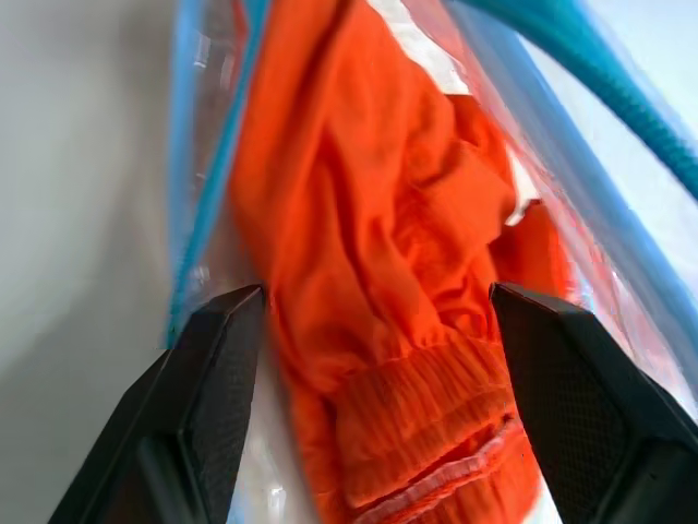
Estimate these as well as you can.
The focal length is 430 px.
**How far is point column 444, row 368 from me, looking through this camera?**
118 mm

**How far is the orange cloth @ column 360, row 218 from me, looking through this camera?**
114 mm

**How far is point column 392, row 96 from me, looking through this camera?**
126 mm

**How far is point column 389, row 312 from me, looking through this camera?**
115 mm

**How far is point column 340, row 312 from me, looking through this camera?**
111 mm

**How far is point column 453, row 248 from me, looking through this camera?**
132 mm

